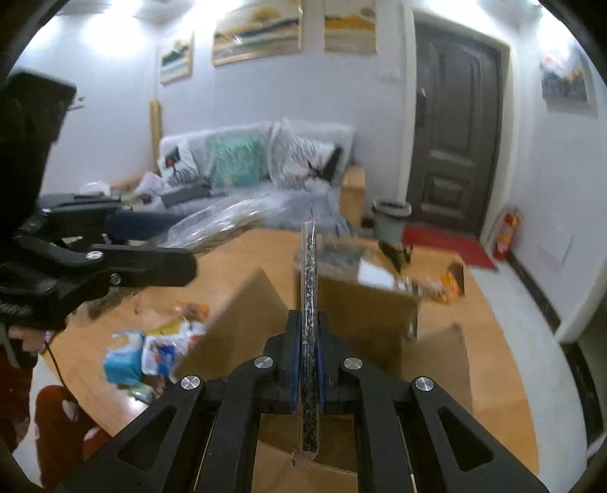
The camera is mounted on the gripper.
### Please estimate how far the sofa at <233, 133> lies from the open cardboard box at <364, 314>. Answer in centimetres. Round it. Format: JSON
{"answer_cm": 186}

### Please estimate how far pixel <491, 231> lies from pixel <353, 62>. Answer in centimetres. Round it. Format: JSON
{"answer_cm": 189}

### Please estimate how far pixel <246, 127> lies from pixel <493, 234>. Answer in centimetres. Round it. Format: JSON
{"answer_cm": 235}

